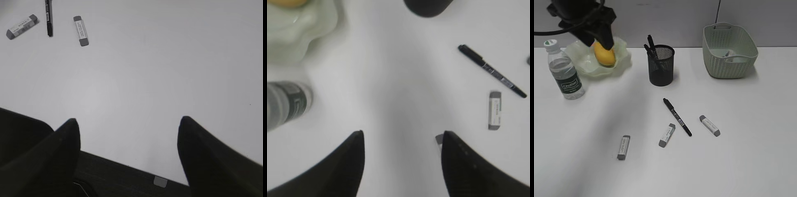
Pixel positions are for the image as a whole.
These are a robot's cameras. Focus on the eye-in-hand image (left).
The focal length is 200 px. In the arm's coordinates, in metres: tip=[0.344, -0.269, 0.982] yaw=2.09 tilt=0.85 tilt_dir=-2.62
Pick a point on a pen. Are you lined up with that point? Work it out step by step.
Pen: at (48, 16)
Where the gripper would land if it went straight down: (128, 161)
Offset right in the picture ~ -0.153 m
Offset up in the picture ~ 0.273 m
Picture right, in the arm's axes = (cos(yaw), sin(yaw)) = (cos(2.09), sin(2.09)) = (-0.496, 0.868)
Picture up, in the arm's axes = (-sin(yaw), cos(yaw)) = (-0.868, -0.496)
Move = offset right * picture right + offset up * picture up = -0.153 * (-0.496, 0.868) + 0.273 * (-0.868, -0.496) = (-0.161, -0.268) m
Target = tip + move = (0.344, -0.269) + (-0.161, -0.268) = (0.183, -0.537) m
Distance to move = sqrt((-0.161)**2 + (-0.268)**2) = 0.313 m
Lined up (within 0.02 m)? 0.313 >= 0.02, so no
